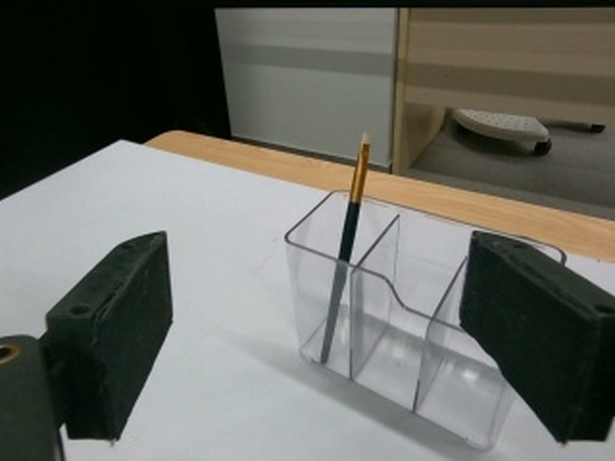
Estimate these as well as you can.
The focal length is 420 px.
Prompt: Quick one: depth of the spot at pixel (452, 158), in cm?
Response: Roughly 176.7 centimeters.

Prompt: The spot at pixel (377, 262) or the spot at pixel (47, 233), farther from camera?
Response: I think the spot at pixel (47, 233).

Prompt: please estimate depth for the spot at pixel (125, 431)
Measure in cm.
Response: Approximately 24.7 centimeters.

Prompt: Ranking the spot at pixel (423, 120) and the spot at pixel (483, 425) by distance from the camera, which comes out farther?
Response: The spot at pixel (423, 120) is further.

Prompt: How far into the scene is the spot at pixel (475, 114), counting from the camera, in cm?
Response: 180.9 centimeters.

